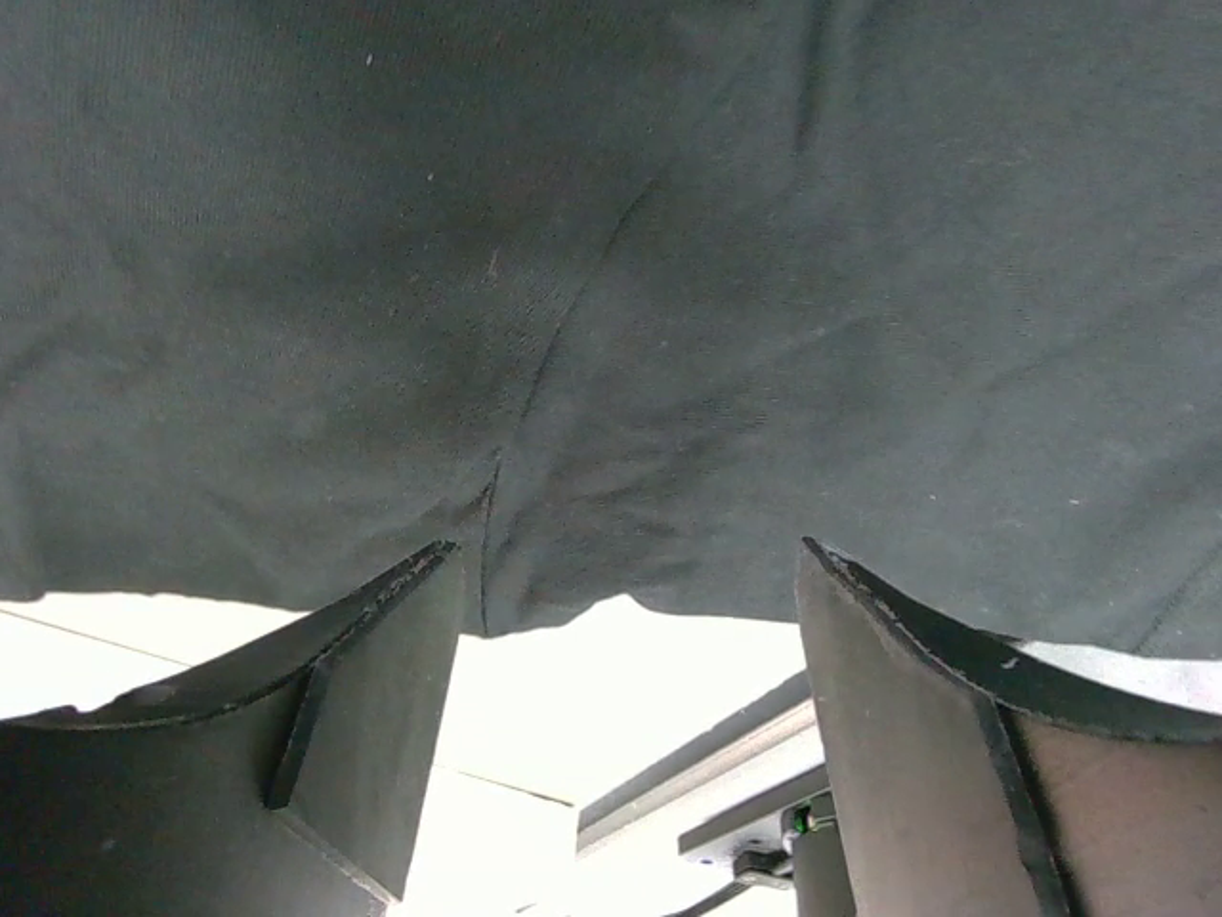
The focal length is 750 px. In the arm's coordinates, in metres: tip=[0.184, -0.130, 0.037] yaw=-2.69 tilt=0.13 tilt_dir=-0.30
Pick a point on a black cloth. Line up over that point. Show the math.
Black cloth: at (638, 295)
Going straight down, the gripper lands at: (636, 469)
Offset right in the image ≈ 0.001 m
Offset up in the image ≈ 0.045 m
Image right, in the arm's axes = (cos(yaw), sin(yaw)) = (cos(-2.69), sin(-2.69)) = (-0.900, -0.436)
Image up, in the arm's axes = (-sin(yaw), cos(yaw)) = (0.436, -0.900)
Move = offset right × image right + offset up × image up = 0.001 × (-0.900, -0.436) + 0.045 × (0.436, -0.900) = (0.019, -0.041) m
New position = tip + move = (0.184, -0.130) + (0.019, -0.041) = (0.203, -0.171) m
Distance to move = √(0.019² + (-0.041)²) = 0.045 m
Already lined up (within 0.02 m)? 0.045 ≥ 0.02, so no
